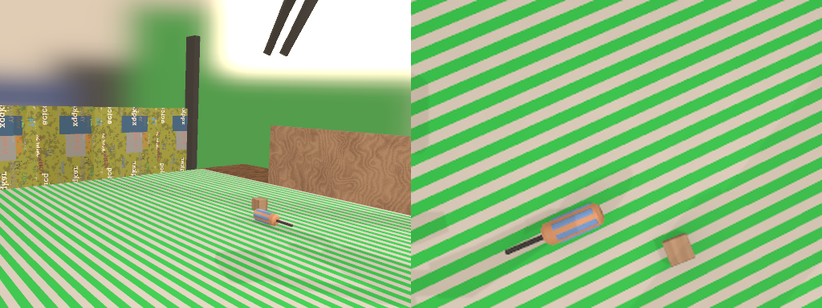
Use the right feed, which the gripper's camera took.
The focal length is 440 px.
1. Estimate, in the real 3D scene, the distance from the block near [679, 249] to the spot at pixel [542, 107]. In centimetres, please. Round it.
16 cm
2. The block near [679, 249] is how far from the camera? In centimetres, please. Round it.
34 cm
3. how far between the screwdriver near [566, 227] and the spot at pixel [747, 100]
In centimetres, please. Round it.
18 cm
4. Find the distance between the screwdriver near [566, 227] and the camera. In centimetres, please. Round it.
35 cm
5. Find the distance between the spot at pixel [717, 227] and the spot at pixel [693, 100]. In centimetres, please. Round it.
11 cm
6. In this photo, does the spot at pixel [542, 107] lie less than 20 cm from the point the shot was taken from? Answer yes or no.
No
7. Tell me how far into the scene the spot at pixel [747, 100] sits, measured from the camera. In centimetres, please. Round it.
37 cm
